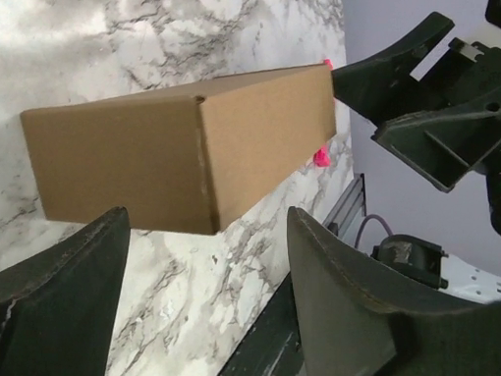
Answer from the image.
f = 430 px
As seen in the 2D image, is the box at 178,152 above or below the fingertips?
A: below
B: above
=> B: above
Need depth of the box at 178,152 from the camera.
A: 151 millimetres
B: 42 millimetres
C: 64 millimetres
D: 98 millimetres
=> A: 151 millimetres
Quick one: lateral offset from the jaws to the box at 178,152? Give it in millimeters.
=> 10 millimetres to the left
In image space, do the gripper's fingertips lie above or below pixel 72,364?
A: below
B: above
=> B: above
